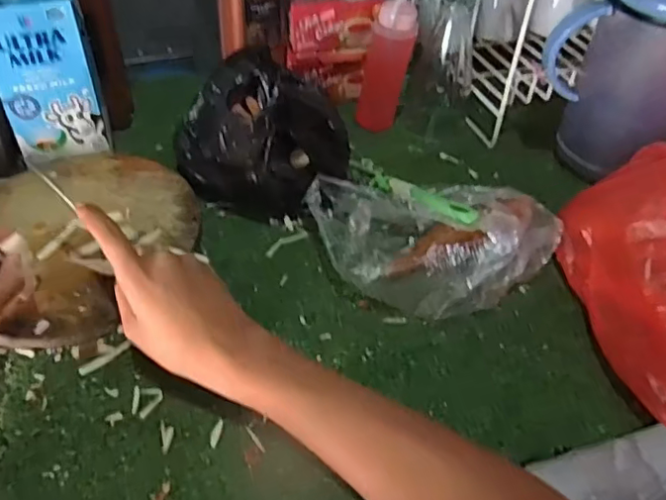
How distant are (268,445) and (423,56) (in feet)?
1.610

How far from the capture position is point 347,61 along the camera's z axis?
728 millimetres

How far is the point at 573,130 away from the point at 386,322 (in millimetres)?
347

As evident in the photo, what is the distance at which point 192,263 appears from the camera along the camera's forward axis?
438 millimetres

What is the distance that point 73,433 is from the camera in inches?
17.11

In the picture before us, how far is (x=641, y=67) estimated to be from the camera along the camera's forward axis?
60.2 cm

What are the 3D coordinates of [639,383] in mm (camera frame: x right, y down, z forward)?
(227, 96, 461)

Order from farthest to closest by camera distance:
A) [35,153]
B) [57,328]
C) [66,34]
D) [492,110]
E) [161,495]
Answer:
[492,110] > [35,153] > [66,34] > [57,328] > [161,495]

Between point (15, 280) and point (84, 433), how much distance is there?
0.128 meters

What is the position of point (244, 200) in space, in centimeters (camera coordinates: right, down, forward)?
(-8.9, -5.1, 56.6)

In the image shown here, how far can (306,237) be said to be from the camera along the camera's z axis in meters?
0.578

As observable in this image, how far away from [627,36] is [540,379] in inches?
14.68

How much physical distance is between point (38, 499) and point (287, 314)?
0.225 meters

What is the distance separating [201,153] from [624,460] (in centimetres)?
118.9

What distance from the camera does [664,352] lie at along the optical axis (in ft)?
1.454

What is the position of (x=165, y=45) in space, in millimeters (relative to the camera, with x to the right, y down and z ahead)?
(-508, -622, 1649)

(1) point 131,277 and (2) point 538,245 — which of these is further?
(2) point 538,245

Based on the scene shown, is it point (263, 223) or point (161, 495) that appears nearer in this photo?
point (161, 495)

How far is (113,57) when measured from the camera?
639 mm

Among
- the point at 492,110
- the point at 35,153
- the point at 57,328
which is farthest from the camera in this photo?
the point at 492,110

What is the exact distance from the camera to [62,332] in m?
0.486

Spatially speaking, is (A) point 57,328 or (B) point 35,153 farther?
(B) point 35,153

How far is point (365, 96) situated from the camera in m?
0.703
